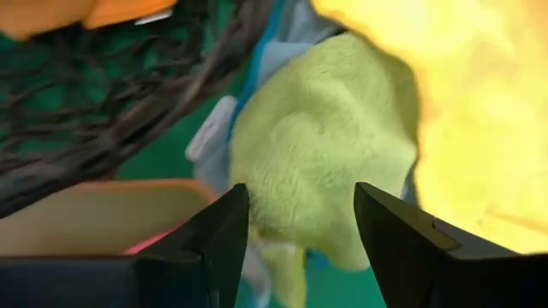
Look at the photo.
From the wrist cam's point of view, where is the big yellow towel at column 462, row 112 relative to the gripper's aim, horizontally and vertically? Round it. Shift it 12 cm to the right and 2 cm up.
What's the distance between the gripper's fingertips and the pale green towel at column 317, row 145? Round it. 3 cm, roughly.
What's the range from the camera to the big yellow towel at column 462, row 112? Round it. 19 cm, roughly.
